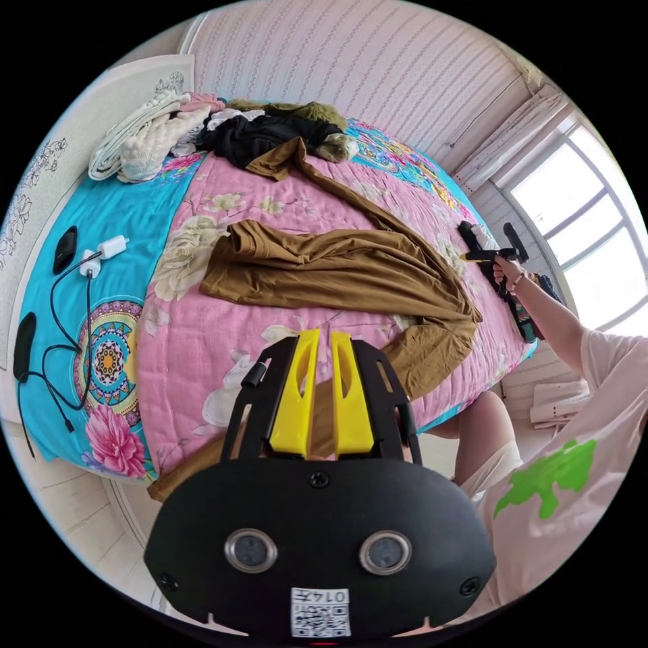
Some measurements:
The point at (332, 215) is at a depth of 359 mm.
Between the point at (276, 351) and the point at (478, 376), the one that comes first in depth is the point at (276, 351).
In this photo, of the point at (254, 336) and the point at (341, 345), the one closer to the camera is the point at (341, 345).
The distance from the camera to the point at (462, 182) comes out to 1309 mm.
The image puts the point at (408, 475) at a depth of 45 mm.
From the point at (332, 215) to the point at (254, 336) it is 302 mm.
